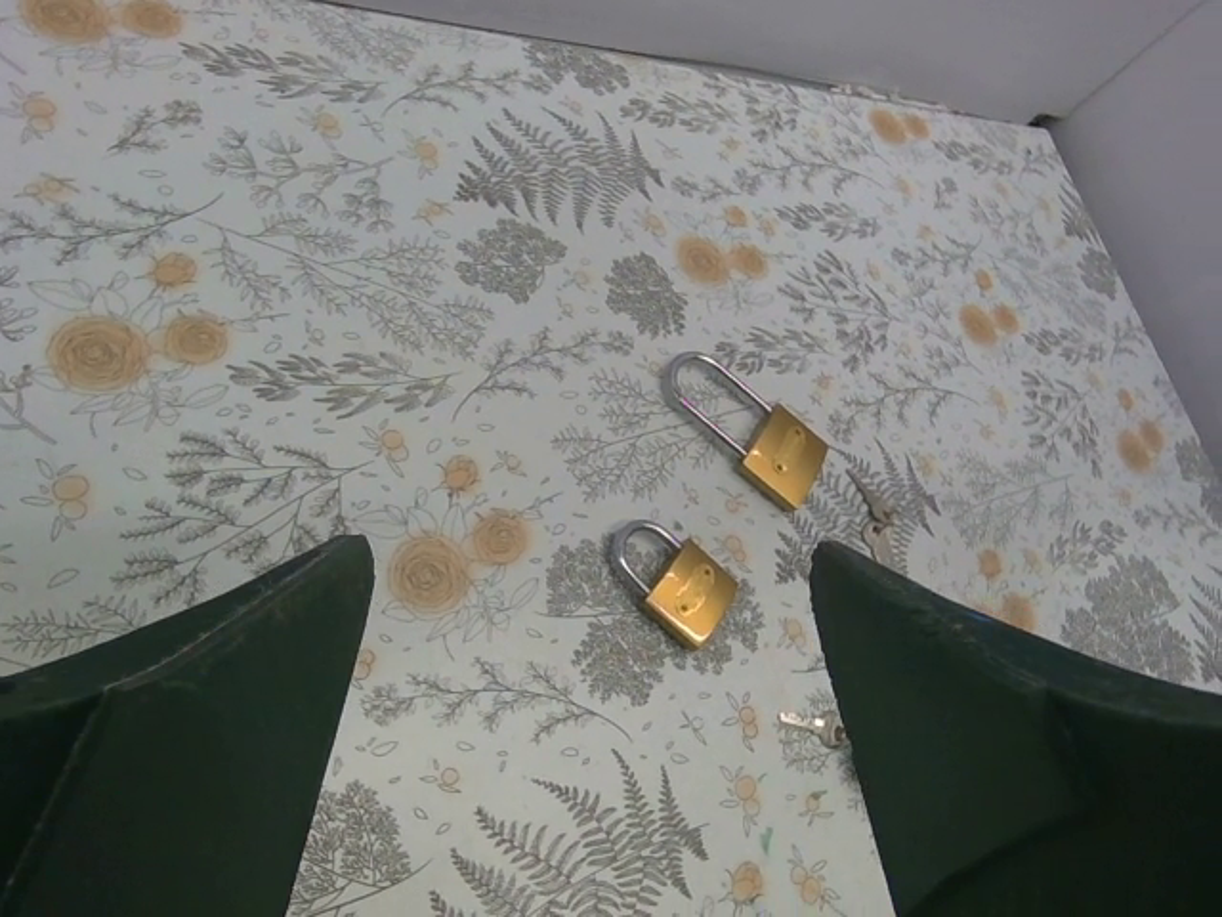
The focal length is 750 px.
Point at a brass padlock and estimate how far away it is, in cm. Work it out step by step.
Location: (690, 600)
Edges: (620, 529), (718, 620)
Apparent size = sqrt((718 - 620)**2 + (620 - 529)**2) = 134 px
Real size ~ 7.1 cm
Depth = focal length * real size / apparent size = 750 * 7.1 / 134 = 39.7 cm
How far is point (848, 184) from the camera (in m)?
0.612
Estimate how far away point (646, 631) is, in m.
0.399
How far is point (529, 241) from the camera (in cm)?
46.1
